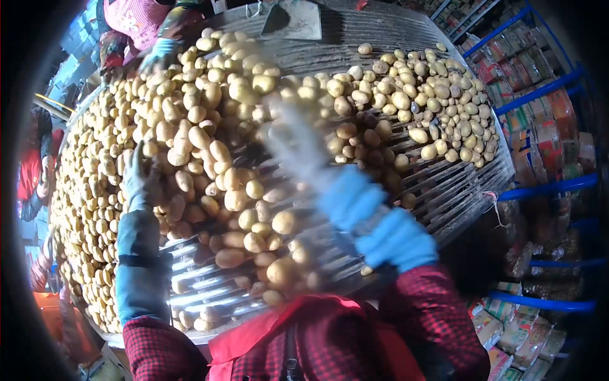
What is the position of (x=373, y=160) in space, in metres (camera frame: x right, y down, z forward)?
(0.136, -0.084, 0.439)

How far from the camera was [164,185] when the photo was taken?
0.35m

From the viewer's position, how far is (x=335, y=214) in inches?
12.32

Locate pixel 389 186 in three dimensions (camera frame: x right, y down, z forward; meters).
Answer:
(0.184, -0.023, 0.462)

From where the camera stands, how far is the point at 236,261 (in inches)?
14.75

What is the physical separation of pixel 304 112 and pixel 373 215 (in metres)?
0.28

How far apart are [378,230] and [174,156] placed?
42.9 centimetres

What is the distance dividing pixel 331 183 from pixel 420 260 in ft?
0.59

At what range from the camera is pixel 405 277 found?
23.5 centimetres

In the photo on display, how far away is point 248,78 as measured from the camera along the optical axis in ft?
1.38

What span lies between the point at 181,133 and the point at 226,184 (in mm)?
146

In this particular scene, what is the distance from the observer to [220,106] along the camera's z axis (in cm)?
38.0

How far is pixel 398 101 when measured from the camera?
0.45m

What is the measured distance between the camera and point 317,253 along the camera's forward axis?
1.364ft

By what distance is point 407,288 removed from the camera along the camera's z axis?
0.701 ft

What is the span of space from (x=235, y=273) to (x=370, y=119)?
1.669 feet

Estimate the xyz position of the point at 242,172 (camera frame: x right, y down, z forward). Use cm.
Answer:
(-15.3, -4.9, 38.8)
